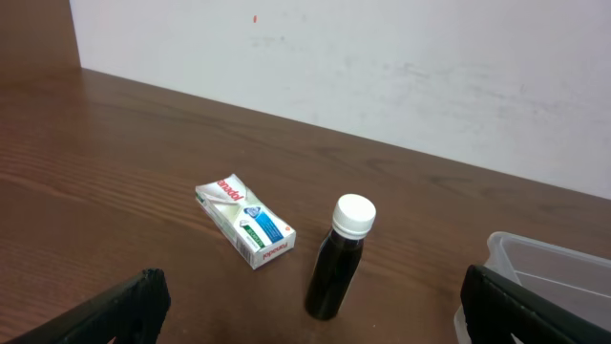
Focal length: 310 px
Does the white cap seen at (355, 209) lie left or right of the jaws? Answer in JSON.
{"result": "right"}

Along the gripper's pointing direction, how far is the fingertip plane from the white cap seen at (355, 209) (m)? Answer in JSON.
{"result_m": 0.118}

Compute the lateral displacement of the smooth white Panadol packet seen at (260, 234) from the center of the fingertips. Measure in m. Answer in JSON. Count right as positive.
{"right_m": -0.045}

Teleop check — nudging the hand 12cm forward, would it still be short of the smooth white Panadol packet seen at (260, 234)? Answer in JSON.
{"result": true}

